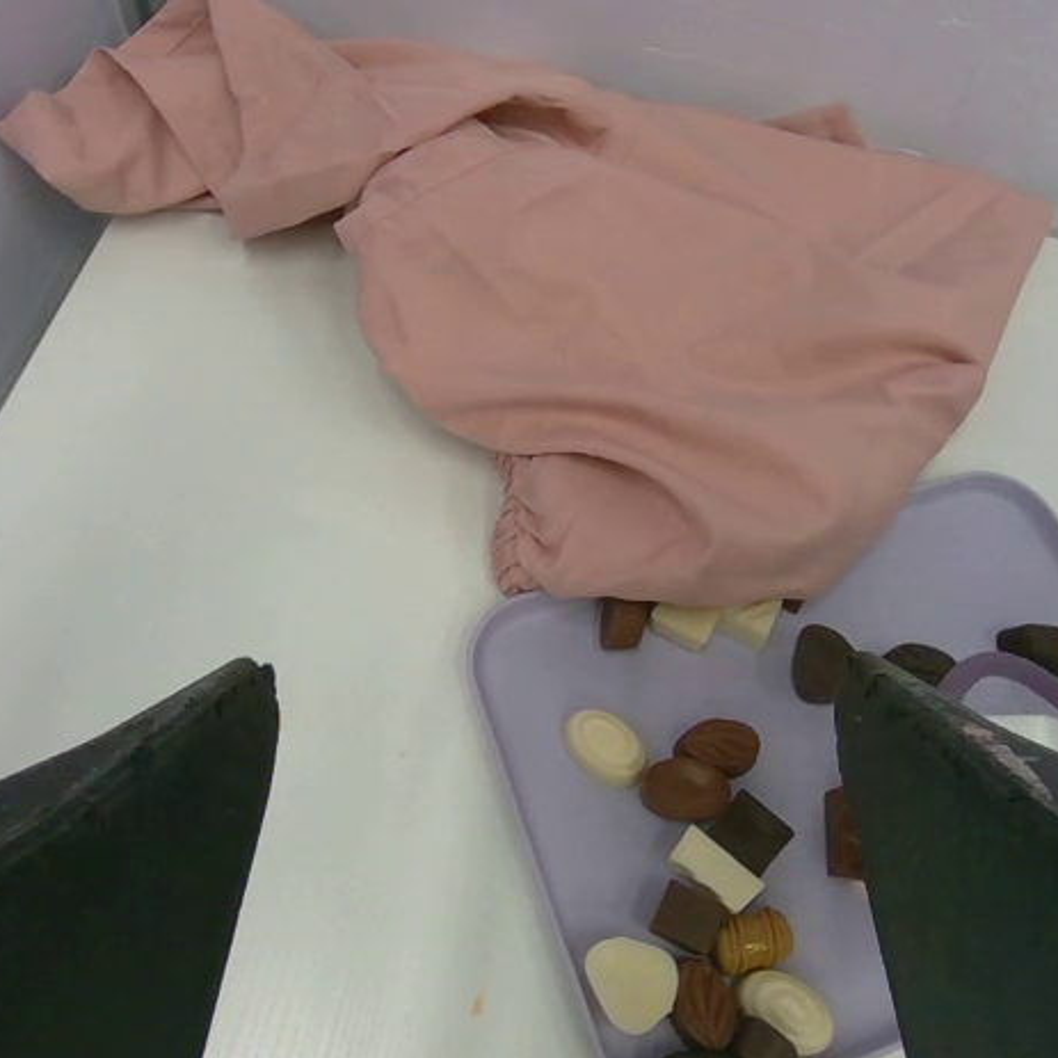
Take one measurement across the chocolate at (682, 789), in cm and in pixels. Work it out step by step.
Physical size: about 3.7 cm
Edge pixels: (640, 789), (732, 789)
Size in pixels = 732 - 640 = 92 px
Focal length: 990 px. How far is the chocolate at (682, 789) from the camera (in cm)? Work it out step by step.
Depth = focal length * physical size / size in pixels = 990 * 3.7 / 92 = 39.8 cm
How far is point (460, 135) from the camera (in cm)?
48.9
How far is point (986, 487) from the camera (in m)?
0.506
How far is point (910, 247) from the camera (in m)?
0.566
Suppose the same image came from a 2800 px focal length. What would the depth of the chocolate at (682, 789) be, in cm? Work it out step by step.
Depth = focal length * physical size / size in pixels = 2800 * 3.7 / 92 = 112.6 cm
